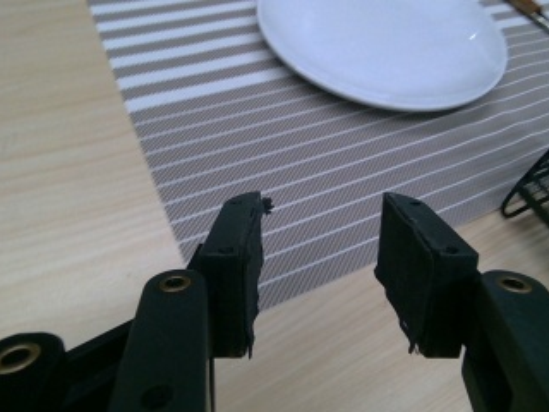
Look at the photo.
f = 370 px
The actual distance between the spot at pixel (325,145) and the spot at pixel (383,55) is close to 4.2 inches.
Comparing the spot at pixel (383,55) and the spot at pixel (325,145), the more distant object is the spot at pixel (383,55).
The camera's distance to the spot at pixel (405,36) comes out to 12.0 inches.
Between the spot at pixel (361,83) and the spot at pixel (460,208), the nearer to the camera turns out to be the spot at pixel (460,208).
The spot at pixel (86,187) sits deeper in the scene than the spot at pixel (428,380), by 1.6 inches.
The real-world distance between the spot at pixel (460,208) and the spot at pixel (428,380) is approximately 4.1 inches.
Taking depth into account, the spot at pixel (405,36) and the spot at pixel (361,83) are 3.1 inches apart.
